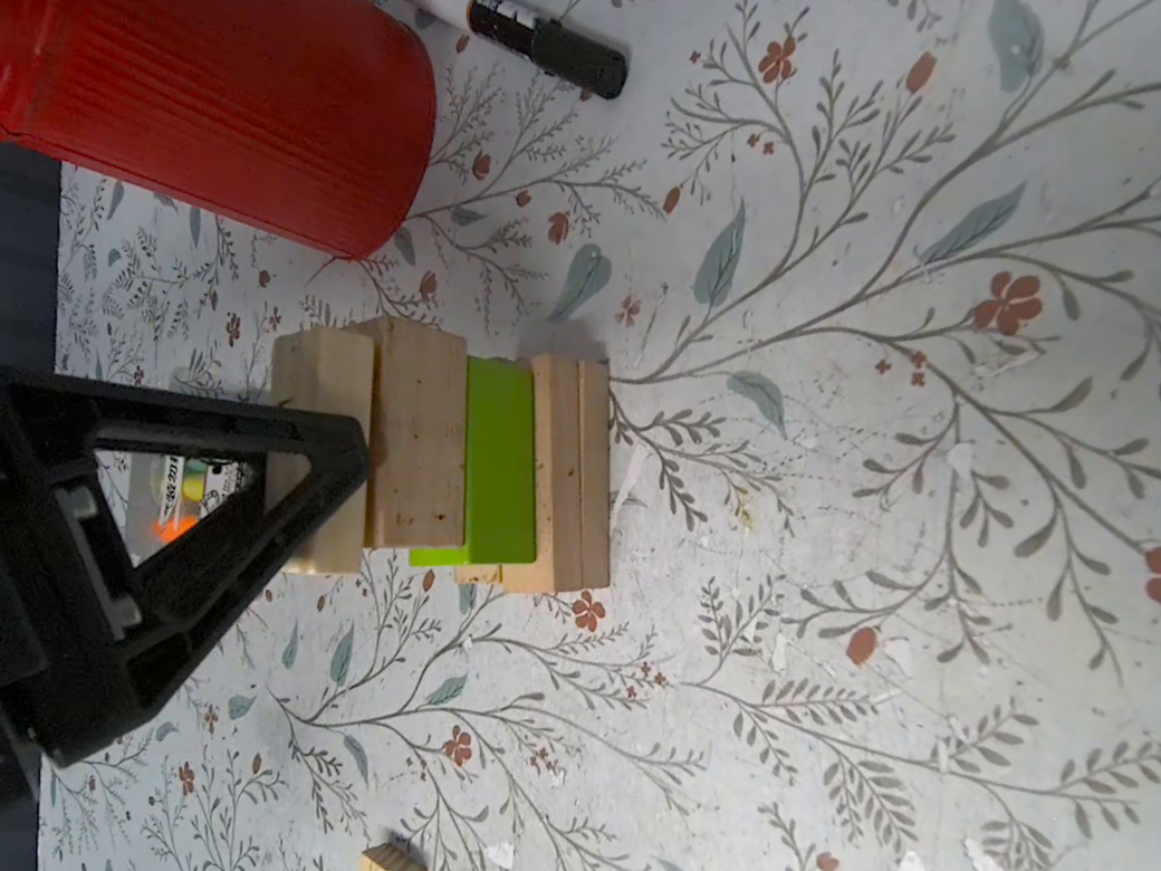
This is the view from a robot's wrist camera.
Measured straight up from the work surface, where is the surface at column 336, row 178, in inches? 1.4 in.
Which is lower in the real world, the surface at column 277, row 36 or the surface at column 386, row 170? The surface at column 386, row 170.
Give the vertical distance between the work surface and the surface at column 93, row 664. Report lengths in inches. 6.2 in.
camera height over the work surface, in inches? 8.3 in.
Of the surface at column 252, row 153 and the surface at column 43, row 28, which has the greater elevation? The surface at column 43, row 28.
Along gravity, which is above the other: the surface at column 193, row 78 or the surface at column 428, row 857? The surface at column 193, row 78.
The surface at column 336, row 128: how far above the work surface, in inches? 1.6 in.
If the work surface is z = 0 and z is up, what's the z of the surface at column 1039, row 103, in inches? 0.0 in.
